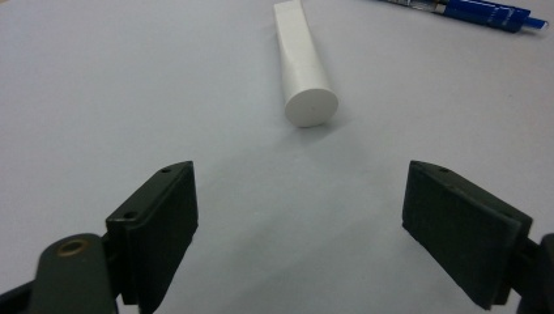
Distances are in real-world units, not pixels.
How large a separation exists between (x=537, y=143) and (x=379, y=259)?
0.096m

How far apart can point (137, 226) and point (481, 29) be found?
0.715 feet

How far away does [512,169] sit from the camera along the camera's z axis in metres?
0.127

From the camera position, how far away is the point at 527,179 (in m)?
0.124

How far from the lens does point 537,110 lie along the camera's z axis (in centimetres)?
14.1

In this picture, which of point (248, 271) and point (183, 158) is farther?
point (183, 158)

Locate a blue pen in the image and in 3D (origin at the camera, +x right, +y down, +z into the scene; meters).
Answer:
[480, 12], at (0.125, -0.089, 0.173)

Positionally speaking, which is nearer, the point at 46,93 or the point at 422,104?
the point at 422,104

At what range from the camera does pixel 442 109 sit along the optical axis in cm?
14.9

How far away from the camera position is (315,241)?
0.400 feet

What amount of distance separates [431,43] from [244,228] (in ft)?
0.520

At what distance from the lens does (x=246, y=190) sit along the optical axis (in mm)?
139

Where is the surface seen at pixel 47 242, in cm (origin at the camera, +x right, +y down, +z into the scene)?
(-11.2, 4.2, 13.8)

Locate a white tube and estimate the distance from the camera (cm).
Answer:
(303, 62), 14.8 cm

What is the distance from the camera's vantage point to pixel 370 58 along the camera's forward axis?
0.176 metres

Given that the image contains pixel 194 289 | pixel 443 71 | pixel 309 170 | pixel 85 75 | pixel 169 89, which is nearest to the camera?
pixel 194 289

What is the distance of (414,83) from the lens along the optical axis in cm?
16.1

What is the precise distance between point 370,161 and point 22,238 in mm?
177

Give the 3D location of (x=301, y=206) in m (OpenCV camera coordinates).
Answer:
(0.011, 0.023, 0.131)
